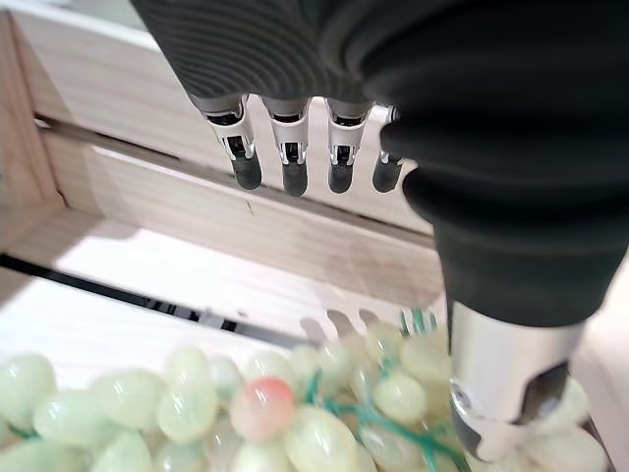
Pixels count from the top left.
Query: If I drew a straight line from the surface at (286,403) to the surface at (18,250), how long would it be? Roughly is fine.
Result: Somewhere around 0.23 m.
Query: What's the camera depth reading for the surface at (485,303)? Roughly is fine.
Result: Roughly 0.06 m from the viewpoint.
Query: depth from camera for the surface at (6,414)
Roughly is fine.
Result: It's roughly 0.12 m from the lens.
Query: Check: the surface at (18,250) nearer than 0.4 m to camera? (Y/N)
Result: Y
